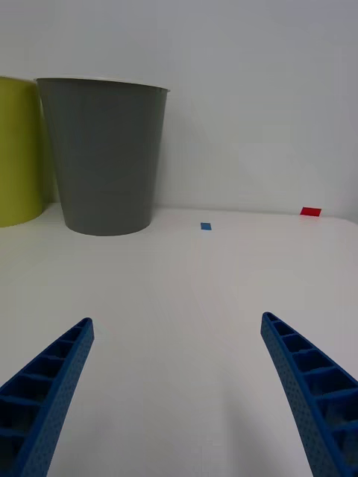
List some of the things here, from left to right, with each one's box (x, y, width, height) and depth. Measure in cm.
1. yellow-green bucket: [0, 77, 43, 150]; 48.6 cm
2. gray bucket: [37, 78, 131, 158]; 40.9 cm
3. blue tape square: [201, 223, 11, 7]; 55.6 cm
4. red tape piece: [301, 207, 20, 10]; 65.9 cm

